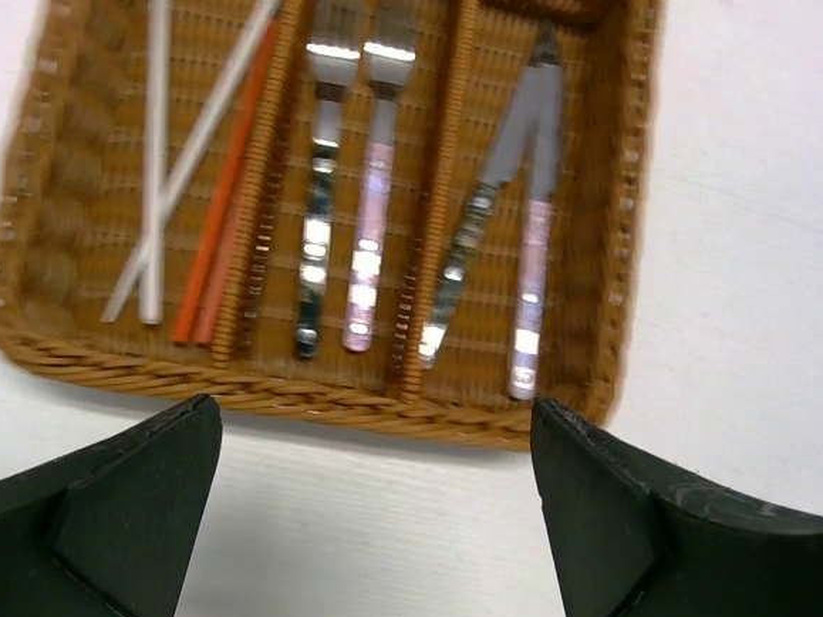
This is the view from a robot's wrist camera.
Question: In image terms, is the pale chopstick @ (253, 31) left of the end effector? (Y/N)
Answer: Y

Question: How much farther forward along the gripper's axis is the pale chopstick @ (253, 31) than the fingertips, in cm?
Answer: 24.6

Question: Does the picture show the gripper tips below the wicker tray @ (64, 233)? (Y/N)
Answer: Y

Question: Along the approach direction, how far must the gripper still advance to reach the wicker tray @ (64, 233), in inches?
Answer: 5.0

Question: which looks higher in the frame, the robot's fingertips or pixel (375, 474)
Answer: the robot's fingertips

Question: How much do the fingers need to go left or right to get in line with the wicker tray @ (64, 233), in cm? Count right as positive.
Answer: -15.4

